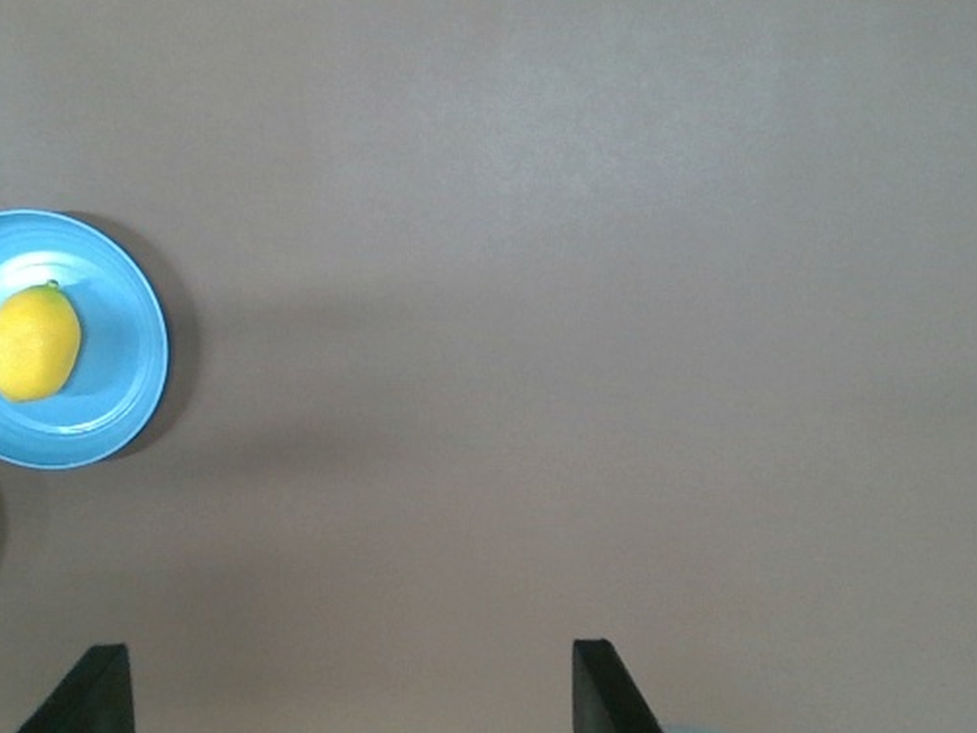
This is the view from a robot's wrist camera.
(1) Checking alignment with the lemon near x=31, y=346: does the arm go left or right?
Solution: From what I can see, left.
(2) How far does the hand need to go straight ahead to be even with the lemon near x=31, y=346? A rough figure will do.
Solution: 37 cm forward.
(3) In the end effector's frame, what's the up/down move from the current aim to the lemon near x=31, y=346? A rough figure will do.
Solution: You need 4 cm up.
